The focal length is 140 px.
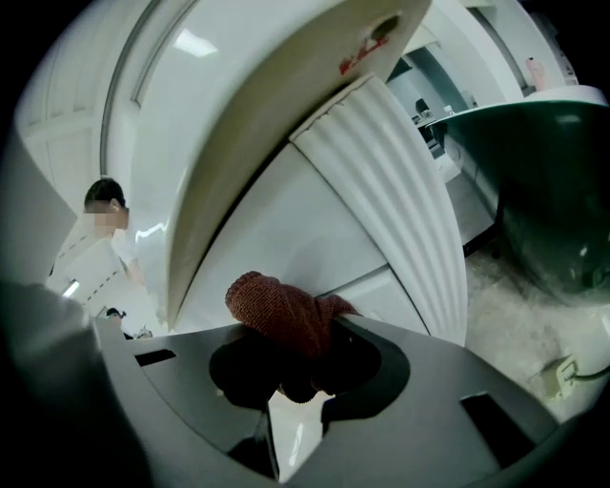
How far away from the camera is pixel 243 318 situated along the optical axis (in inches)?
3.06

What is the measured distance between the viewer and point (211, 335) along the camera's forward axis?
2.30 inches

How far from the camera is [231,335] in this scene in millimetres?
64

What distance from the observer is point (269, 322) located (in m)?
0.078

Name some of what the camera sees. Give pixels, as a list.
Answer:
- cloth [277, 310]
- sink cabinet [287, 214]
